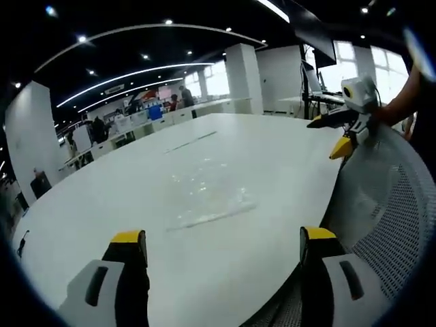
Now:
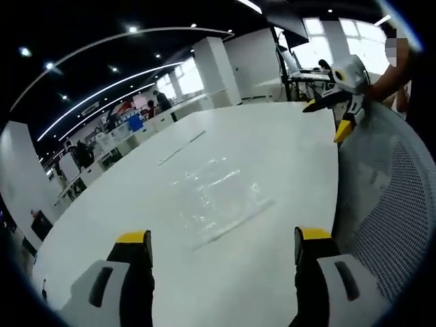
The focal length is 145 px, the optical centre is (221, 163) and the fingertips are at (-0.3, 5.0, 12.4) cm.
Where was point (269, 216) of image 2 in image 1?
[248, 218]
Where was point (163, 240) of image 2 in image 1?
[146, 220]
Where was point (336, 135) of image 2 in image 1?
[333, 151]
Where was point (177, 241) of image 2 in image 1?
[157, 222]
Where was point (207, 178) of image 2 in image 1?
[204, 174]
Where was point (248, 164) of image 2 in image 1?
[244, 169]
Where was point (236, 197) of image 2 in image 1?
[223, 194]
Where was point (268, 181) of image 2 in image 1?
[258, 187]
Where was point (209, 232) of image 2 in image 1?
[188, 220]
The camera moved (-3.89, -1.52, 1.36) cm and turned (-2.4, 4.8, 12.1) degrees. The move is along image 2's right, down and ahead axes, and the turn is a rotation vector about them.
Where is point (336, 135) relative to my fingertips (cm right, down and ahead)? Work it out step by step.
In image 1: (333, 151)
Lens distortion: too large to triangulate
Estimated depth ≈ 20.4 cm
Right of the camera ≈ 21.5 cm
Down from the camera ≈ -5.3 cm
From the fingertips = (right, down, depth) - fingertips = (21.5, -5.3, 20.4) - (-0.3, 5.0, 12.4) = (21.8, -10.3, 8.0) cm
Between the fingers? no
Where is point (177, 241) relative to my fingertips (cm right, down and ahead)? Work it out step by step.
In image 1: (157, 222)
Lens distortion: large, but it has little effect on this depth
Without the rotation = (157, 222) rotated by (2.4, -4.8, -12.1) degrees = (157, 231)
Parallax in x = 157 - 177 = -20 px
Pixels from centre = 157 - 221 = -64 px
Depth = (focal length × move right - pixels from centre × move ahead) / parallax = (145 × (-3.89) - (-64) × 1.36) / (-20) = (-564.05 - (-87.04)) / (-20) = -477.01 / (-20) = 23.9 cm
Right of the camera ≈ -8.5 cm
Down from the camera ≈ 15.0 cm
From the fingertips = (right, down, depth) - fingertips = (-8.5, 15.0, 23.9) - (-0.3, 5.0, 12.4) = (-8.2, 10.0, 11.5) cm
Between the fingers? no
